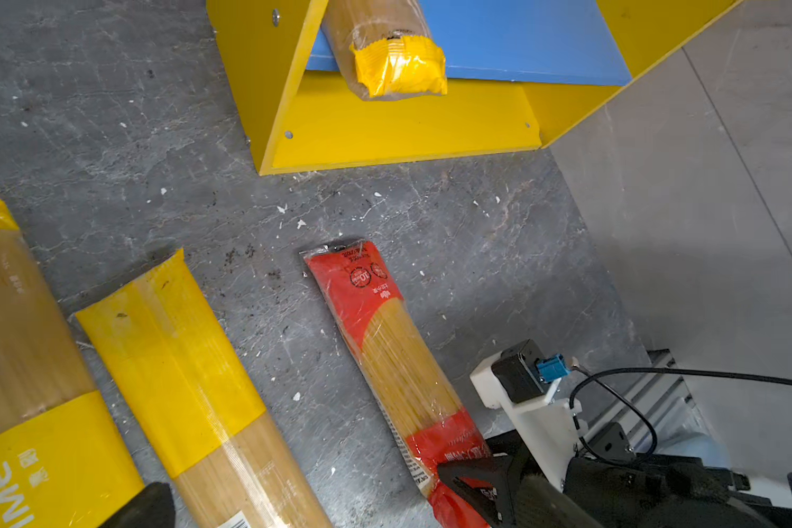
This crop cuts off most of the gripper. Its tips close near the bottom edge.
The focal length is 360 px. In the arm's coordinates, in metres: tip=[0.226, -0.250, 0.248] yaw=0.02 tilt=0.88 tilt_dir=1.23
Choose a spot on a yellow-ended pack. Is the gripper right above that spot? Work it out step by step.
Yellow-ended pack: pixel (155, 333)
Going straight down, the gripper lands at: (238, 459)
Offset right in the picture ≈ -0.070 m
Offset up in the picture ≈ 0.086 m
Picture right, in the arm's axes = (cos(yaw), sin(yaw)) = (cos(0.02), sin(0.02)) = (1.000, 0.020)
Picture up, in the arm's axes = (-sin(yaw), cos(yaw)) = (-0.020, 1.000)
Move = offset right × picture right + offset up × picture up = -0.070 × (1.000, 0.020) + 0.086 × (-0.020, 1.000) = (-0.072, 0.085) m
Goal = tip + move = (0.226, -0.250) + (-0.072, 0.085) = (0.154, -0.165) m
Distance to move = √((-0.072)² + 0.085²) = 0.111 m
Lined up (within 0.02 m)? 0.111 ≥ 0.02, so no
